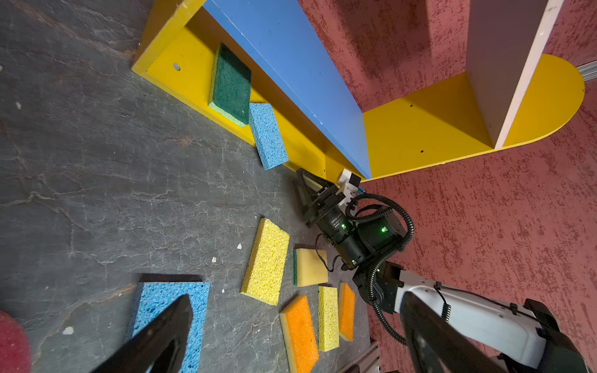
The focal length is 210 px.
Input: If detections are sorted by top-left-origin y in ascending order, which comes first, the blue sponge seen at (262, 118) or the pale yellow sponge seen at (262, 283)?
Output: the blue sponge
Input: Using screen coordinates where y increases downward, is the dy needed to move a cursor from the pale yellow sponge seen at (262, 283) to the green sponge seen at (231, 74) negative or positive?
Output: negative
Input: If the blue sponge seen at (262, 118) were removed, would the number of items to the right of the gripper, from the camera's view, go down?
Output: no
